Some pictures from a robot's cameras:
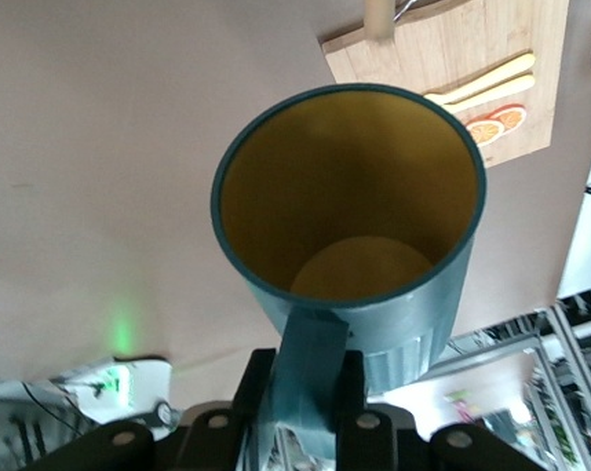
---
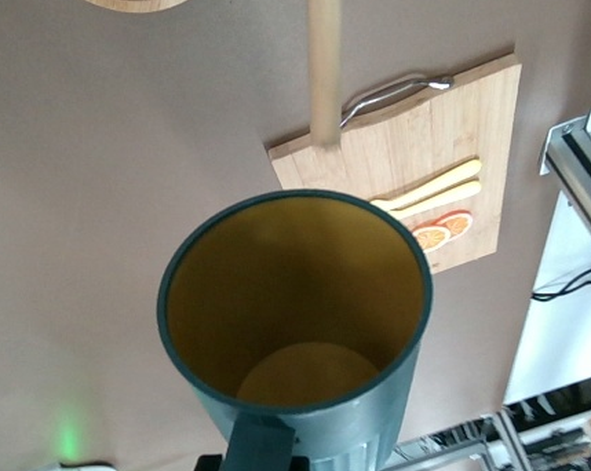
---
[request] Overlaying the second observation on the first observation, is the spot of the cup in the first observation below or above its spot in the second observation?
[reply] above
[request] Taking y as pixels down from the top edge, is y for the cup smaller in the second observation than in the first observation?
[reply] no
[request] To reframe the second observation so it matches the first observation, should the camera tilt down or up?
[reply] down
